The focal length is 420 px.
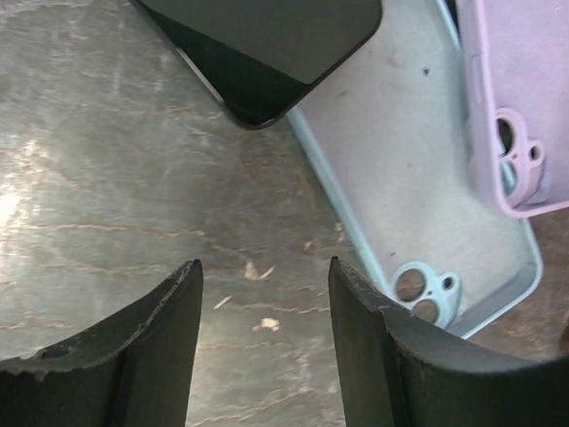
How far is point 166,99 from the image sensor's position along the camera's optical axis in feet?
0.515

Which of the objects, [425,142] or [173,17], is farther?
[425,142]

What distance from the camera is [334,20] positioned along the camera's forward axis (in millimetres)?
154

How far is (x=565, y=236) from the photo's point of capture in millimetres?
216

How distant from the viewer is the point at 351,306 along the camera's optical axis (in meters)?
0.108

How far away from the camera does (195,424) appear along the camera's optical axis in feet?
0.588

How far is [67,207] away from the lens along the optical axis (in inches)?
6.04

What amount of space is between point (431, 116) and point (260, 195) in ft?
0.268

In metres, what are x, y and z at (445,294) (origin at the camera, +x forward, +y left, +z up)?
(0.200, -0.076, -0.038)

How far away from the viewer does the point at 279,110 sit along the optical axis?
15.1 cm

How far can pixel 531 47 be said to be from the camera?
185 millimetres

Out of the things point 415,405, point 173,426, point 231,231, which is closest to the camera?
point 415,405

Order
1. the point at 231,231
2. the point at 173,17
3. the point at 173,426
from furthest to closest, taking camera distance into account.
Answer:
1. the point at 231,231
2. the point at 173,17
3. the point at 173,426

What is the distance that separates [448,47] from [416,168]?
53mm

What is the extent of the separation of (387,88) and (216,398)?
151 millimetres

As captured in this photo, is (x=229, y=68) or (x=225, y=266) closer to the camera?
(x=229, y=68)

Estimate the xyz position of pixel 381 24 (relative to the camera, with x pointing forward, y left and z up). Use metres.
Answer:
(0.173, -0.039, 0.077)

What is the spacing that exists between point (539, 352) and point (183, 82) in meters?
0.222

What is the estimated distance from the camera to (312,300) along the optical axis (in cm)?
18.5

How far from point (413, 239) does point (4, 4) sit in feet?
0.596

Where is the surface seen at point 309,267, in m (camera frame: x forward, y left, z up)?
(0.182, -0.011, -0.024)

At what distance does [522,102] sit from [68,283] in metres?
0.205

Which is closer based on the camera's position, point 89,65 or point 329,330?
point 89,65
